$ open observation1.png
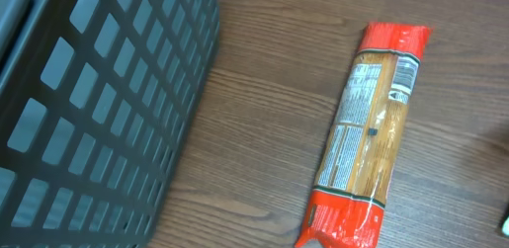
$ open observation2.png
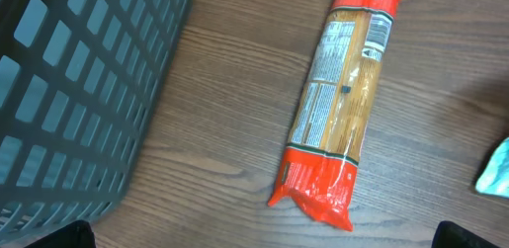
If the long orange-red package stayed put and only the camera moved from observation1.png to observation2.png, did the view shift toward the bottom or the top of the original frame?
the bottom

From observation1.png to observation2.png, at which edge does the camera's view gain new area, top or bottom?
bottom

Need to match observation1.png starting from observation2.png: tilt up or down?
up

